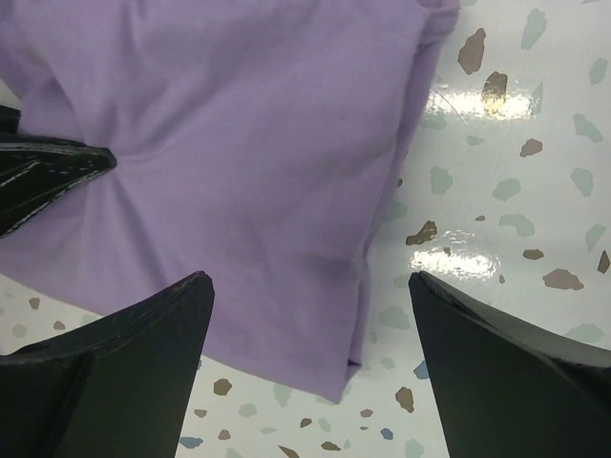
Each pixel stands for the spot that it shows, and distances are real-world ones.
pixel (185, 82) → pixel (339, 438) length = 24.4 centimeters
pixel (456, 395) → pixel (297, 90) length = 14.4 centimeters
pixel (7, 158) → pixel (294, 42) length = 15.2 centimeters
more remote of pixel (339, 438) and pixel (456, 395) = Pixel (339, 438)
